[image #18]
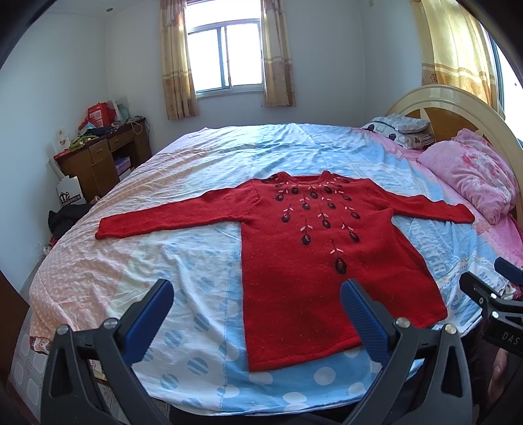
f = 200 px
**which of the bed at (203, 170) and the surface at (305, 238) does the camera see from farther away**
The bed at (203, 170).

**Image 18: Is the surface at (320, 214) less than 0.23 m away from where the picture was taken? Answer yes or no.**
no

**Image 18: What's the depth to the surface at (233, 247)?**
0.34 m or so.

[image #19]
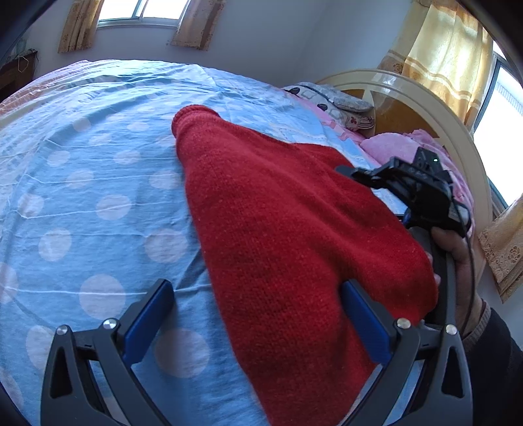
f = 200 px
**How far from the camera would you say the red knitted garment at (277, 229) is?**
The red knitted garment at (277, 229) sits about 0.10 m away.

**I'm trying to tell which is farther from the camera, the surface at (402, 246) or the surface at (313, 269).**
The surface at (402, 246) is further.

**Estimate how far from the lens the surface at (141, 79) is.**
Close to 0.35 m.

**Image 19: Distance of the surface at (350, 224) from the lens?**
Estimated at 0.15 m.

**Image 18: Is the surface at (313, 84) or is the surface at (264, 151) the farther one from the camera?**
the surface at (313, 84)

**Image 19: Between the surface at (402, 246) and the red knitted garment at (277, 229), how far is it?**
About 0.12 m apart.

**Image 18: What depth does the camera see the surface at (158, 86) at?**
1.86 m.

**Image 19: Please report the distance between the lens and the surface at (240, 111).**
Estimated at 0.35 m.

